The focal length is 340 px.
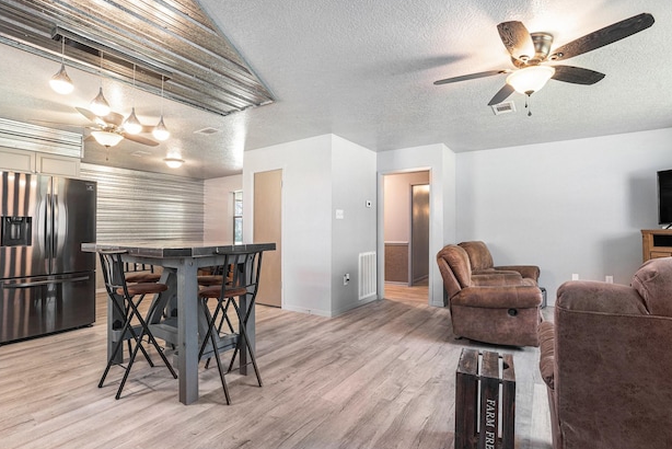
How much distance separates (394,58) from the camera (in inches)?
102

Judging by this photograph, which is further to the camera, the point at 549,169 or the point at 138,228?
the point at 138,228

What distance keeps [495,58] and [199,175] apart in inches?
272

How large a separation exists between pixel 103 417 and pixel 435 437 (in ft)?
6.43

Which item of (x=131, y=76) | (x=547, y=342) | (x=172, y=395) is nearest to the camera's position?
(x=547, y=342)

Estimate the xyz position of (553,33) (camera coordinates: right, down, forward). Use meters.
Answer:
(1.46, -1.28, 2.26)

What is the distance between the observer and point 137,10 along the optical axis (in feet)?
6.65

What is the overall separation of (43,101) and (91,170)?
3.51 m

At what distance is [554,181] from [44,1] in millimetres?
5782

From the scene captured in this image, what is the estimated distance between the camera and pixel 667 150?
4.36 metres

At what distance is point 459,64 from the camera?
2.66 metres

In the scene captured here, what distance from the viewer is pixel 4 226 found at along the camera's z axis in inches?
138

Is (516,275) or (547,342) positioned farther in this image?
(516,275)

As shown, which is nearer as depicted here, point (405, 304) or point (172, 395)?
point (172, 395)

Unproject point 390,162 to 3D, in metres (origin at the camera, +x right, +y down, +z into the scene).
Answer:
(0.89, -1.01, 5.52)

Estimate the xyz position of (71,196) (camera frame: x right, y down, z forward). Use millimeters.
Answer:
(-3059, -323, 3977)

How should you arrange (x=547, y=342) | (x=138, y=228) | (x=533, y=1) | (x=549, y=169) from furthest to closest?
1. (x=138, y=228)
2. (x=549, y=169)
3. (x=533, y=1)
4. (x=547, y=342)

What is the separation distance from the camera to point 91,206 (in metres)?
4.16

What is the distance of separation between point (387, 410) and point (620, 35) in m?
2.57

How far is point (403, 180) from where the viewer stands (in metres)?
6.94

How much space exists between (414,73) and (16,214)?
13.8 ft

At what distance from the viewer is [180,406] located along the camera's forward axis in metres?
2.19

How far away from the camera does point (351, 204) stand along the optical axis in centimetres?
496
